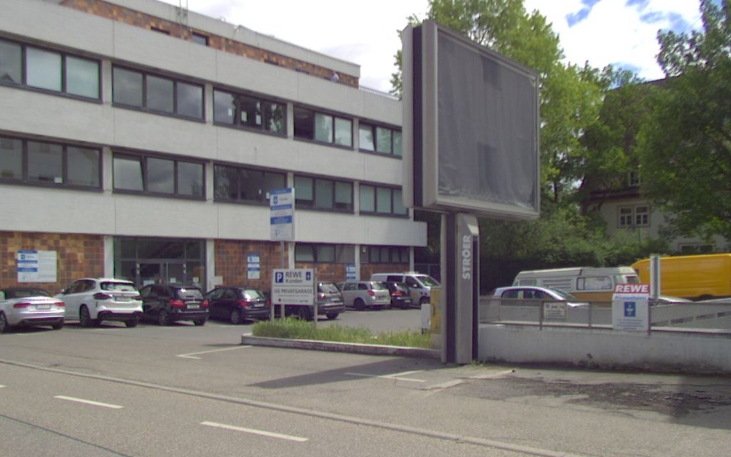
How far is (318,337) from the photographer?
14.3 meters

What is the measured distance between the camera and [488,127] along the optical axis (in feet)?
39.7

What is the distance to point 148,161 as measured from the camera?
30.8 meters

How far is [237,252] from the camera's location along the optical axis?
32833 millimetres

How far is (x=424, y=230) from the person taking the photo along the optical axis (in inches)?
1718

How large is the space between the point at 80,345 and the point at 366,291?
18247mm

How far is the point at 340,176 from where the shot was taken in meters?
37.8

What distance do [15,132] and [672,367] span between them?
23533 mm

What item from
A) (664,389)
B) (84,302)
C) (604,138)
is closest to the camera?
(664,389)

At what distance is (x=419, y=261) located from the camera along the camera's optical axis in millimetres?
47880

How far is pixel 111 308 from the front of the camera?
21.4 metres

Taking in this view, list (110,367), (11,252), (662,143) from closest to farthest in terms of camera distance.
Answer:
(110,367)
(11,252)
(662,143)

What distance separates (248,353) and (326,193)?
28.5 meters

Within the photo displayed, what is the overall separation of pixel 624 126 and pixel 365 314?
3953cm

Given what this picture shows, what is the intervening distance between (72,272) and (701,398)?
961 inches

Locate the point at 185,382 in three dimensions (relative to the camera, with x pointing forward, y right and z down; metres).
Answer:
(9.72, -2.69, 2.22)

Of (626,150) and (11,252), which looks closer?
(11,252)

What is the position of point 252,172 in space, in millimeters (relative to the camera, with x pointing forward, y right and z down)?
(34496, -5823, -2808)

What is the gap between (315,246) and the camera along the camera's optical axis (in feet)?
122

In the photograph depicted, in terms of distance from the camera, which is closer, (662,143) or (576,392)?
(576,392)

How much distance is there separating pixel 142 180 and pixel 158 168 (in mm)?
2661

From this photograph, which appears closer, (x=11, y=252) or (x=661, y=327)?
(x=661, y=327)

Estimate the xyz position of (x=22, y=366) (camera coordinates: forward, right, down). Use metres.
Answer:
(12.00, -6.42, 2.50)
